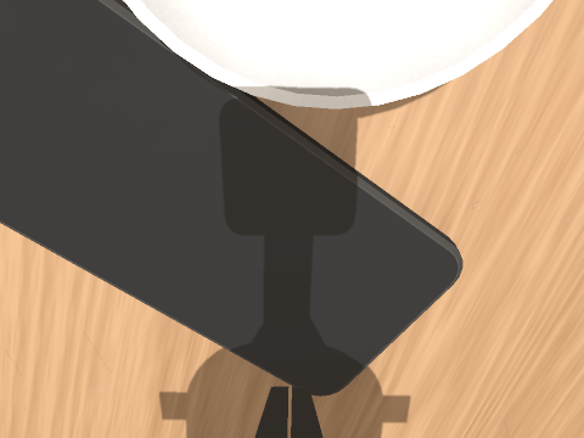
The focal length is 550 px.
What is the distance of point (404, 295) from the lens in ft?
0.583

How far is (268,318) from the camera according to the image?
0.181 meters

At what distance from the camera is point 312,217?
0.164 m

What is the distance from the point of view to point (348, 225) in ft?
0.544

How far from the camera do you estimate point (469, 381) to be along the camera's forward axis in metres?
0.206

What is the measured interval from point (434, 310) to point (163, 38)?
127 mm

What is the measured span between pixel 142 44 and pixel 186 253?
6.3 cm

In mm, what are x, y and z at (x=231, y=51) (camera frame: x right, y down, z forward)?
(-14, -39, 129)

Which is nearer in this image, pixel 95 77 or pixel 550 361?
pixel 95 77

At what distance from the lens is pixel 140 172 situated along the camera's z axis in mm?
157

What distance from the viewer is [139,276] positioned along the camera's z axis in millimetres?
173

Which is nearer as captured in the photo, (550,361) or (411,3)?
(411,3)

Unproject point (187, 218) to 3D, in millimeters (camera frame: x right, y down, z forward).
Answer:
(-31, 0, 164)

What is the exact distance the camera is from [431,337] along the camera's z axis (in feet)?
0.644

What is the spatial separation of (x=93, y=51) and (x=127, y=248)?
0.193 feet

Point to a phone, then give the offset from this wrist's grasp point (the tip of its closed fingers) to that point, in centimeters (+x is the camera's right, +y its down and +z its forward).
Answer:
[175,189], offset (-3.3, -4.3, 5.5)

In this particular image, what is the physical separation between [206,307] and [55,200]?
57 mm
